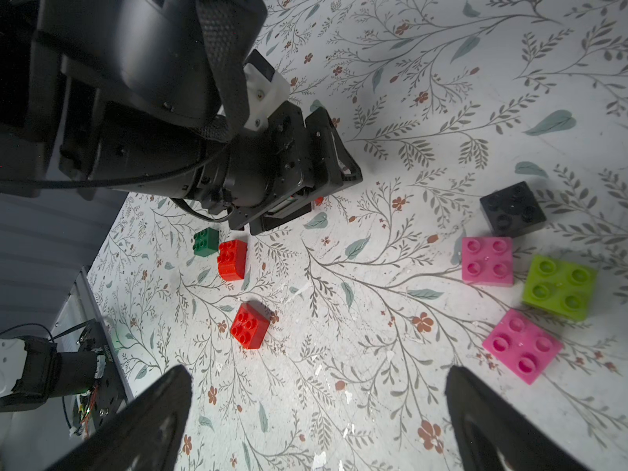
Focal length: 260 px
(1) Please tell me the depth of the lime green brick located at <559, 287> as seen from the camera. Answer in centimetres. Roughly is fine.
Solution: 17 centimetres
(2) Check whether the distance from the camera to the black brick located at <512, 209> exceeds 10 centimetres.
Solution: Yes
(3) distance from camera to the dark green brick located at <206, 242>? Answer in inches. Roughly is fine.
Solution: 15 inches
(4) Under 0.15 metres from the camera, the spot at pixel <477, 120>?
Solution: No
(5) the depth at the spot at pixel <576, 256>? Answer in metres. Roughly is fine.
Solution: 0.18 metres
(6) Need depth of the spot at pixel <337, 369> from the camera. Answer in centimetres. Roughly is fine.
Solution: 25 centimetres
